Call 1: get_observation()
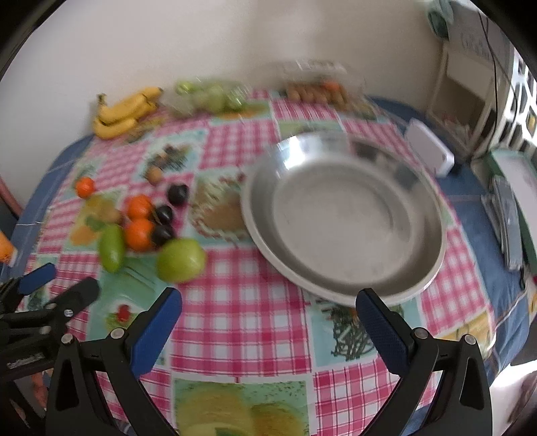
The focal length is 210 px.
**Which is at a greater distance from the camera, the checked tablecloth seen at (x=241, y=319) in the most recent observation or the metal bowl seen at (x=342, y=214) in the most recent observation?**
The metal bowl.

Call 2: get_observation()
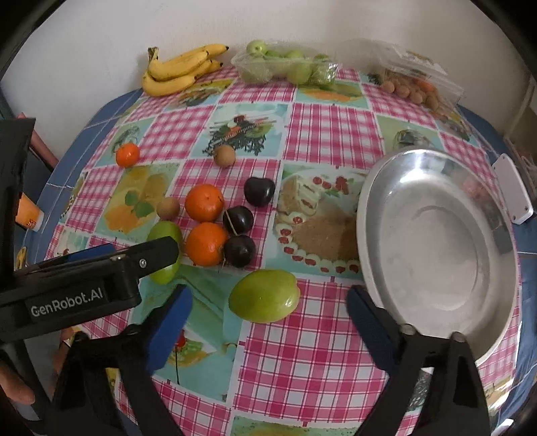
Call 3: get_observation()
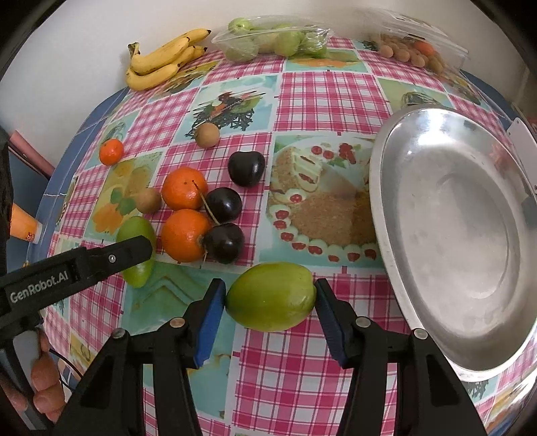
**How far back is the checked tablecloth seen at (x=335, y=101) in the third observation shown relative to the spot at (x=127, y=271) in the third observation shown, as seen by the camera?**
51 millimeters.

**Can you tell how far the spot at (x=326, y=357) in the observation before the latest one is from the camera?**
132 millimeters.

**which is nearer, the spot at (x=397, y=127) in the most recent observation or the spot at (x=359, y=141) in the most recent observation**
The spot at (x=397, y=127) in the most recent observation.

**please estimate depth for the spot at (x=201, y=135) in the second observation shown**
252 millimeters.

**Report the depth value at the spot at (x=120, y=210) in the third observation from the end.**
239 millimeters.

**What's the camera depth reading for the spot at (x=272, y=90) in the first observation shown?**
430 millimeters.

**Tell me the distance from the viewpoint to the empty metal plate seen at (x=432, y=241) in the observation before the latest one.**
157 millimeters.

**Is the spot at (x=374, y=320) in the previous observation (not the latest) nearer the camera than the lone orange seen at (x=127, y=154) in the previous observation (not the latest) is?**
Yes.

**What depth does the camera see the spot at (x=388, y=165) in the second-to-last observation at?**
163 millimeters.

